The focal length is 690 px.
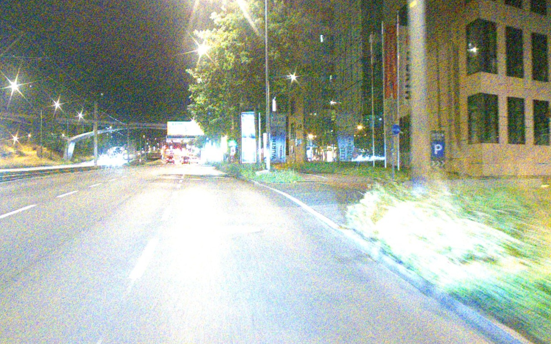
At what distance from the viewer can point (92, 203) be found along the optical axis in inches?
673

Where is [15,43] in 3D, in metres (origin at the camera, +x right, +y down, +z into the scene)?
(-13.20, -6.23, 34.40)

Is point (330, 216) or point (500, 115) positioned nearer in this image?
point (330, 216)

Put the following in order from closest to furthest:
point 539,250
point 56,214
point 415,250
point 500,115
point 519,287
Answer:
point 519,287 → point 539,250 → point 415,250 → point 56,214 → point 500,115

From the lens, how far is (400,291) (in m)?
7.43

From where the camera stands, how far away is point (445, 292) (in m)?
7.02

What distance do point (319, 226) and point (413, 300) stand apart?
615 centimetres

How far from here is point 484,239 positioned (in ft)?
24.0

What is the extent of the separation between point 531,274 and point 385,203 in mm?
5461

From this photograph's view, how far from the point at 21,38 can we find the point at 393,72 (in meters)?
19.9

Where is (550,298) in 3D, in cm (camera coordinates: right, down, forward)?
(213, 93, 554)

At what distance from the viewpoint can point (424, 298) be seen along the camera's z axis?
23.4 ft

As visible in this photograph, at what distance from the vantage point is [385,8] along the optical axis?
5011 centimetres

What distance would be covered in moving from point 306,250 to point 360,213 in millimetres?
2227

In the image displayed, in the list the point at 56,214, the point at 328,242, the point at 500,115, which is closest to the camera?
the point at 328,242

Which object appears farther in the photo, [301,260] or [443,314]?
[301,260]

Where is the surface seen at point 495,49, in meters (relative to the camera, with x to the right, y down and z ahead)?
(10.89, -5.78, 34.79)

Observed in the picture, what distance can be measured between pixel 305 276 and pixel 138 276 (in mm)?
1925

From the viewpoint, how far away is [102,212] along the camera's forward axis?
596 inches

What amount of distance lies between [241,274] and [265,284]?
0.64 metres

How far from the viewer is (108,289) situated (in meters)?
7.17

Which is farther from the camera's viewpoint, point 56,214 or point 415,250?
point 56,214

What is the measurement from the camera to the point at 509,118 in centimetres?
3586
